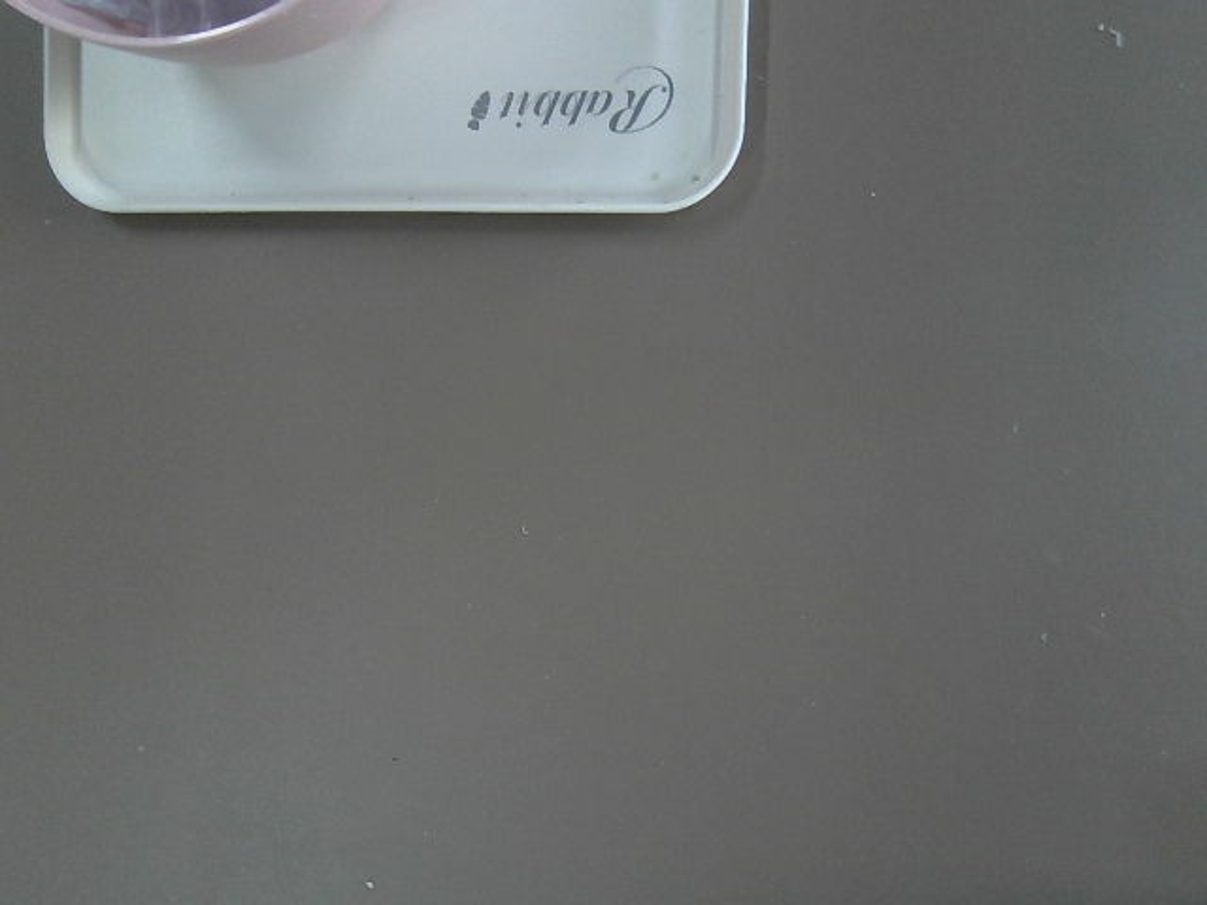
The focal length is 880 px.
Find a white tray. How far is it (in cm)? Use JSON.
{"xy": [366, 123], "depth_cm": 37.7}
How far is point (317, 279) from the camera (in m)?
0.39
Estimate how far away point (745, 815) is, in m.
0.39
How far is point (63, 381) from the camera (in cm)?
40.6
